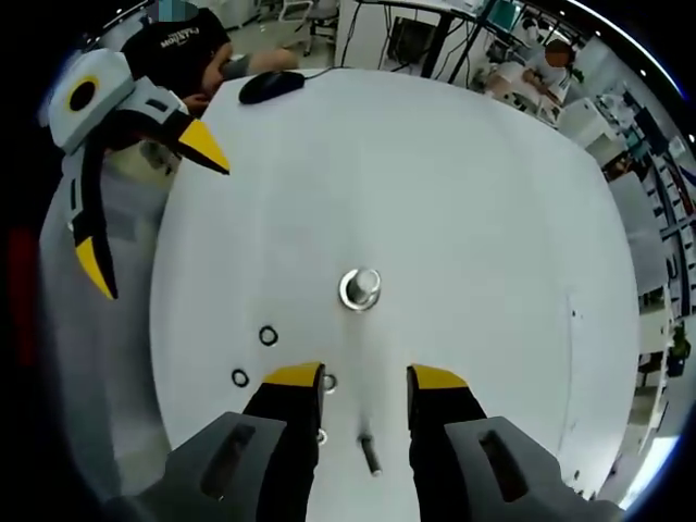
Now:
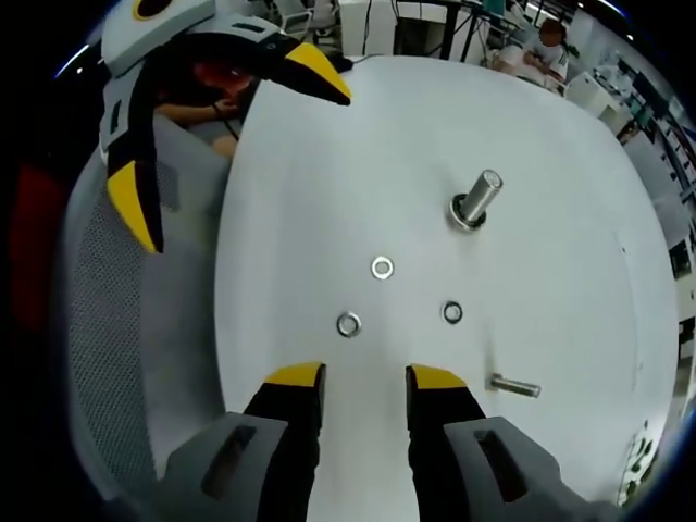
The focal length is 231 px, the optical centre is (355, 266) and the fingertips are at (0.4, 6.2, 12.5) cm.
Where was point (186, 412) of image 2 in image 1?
[137, 412]
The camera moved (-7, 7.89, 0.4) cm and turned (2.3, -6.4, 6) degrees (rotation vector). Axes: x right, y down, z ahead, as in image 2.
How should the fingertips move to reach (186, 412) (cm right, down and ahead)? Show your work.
Same point in image 1: (137, 412)
Lens distortion: too large to triangulate
Estimated depth ≈ 14.2 cm
Right of the camera ≈ -16.3 cm
Down from the camera ≈ 14.1 cm
From the fingertips = (right, down, depth) − fingertips = (-16.3, 14.1, 14.2) − (0.4, 6.2, 12.5) = (-16.7, 7.9, 1.7) cm
Would the fingertips close on that exact spot? no
